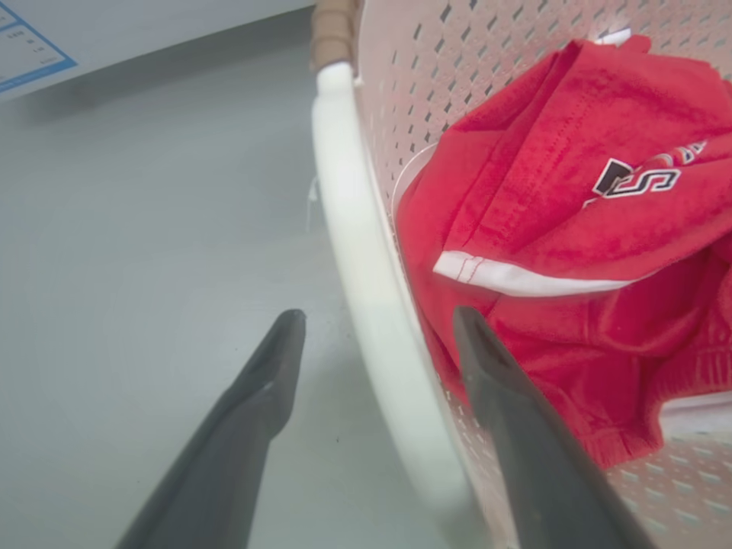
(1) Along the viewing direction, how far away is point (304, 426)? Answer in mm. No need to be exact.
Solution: 225 mm
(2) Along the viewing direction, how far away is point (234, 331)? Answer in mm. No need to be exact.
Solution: 232 mm
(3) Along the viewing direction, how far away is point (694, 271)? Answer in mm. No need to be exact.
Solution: 138 mm
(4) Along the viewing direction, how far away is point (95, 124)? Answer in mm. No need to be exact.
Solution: 246 mm
